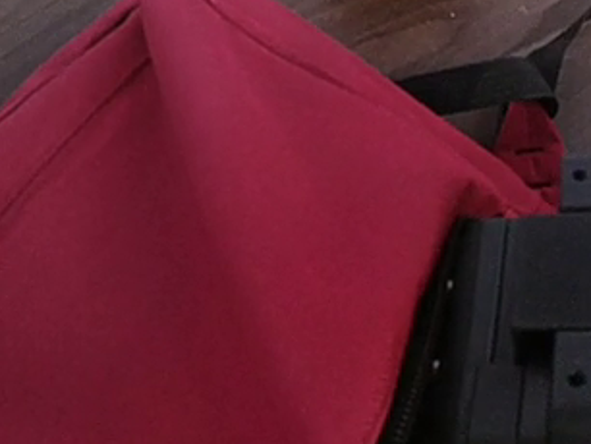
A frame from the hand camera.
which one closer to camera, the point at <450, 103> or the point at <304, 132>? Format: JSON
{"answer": "point at <304, 132>"}

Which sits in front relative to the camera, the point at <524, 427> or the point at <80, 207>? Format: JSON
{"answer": "point at <524, 427>"}

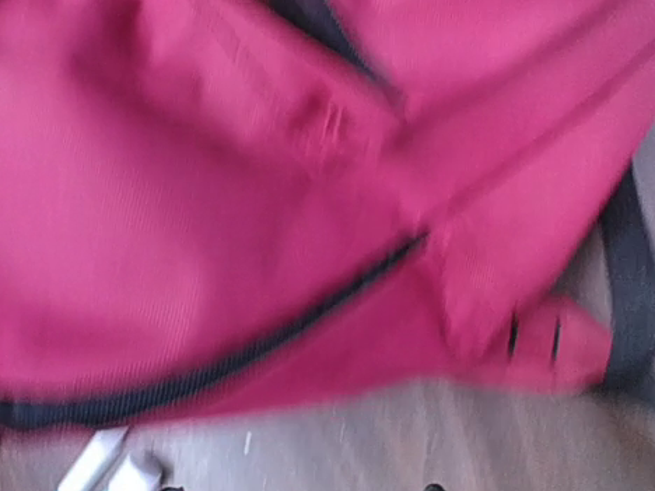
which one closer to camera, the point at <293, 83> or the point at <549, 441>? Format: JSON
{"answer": "point at <293, 83>"}

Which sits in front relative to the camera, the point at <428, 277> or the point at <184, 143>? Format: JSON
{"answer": "point at <184, 143>"}

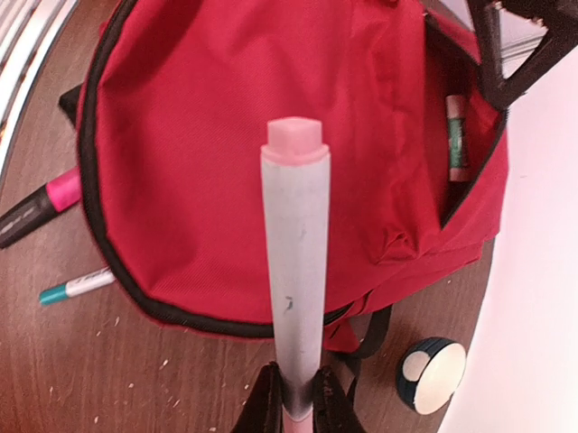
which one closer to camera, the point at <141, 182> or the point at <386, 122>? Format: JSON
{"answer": "point at <141, 182>"}

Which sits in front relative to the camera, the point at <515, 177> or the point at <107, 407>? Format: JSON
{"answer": "point at <107, 407>"}

